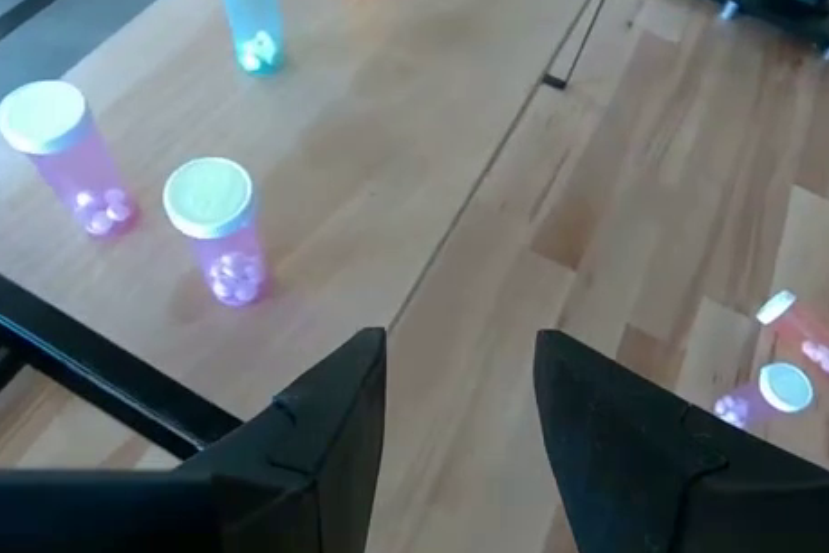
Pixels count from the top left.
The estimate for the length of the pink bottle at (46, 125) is 6.3 cm.
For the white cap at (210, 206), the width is 2.6 cm.
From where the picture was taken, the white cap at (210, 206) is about 17.3 cm away.
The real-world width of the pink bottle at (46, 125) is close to 2.5 cm.
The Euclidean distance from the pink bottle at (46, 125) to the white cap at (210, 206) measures 6.2 cm.
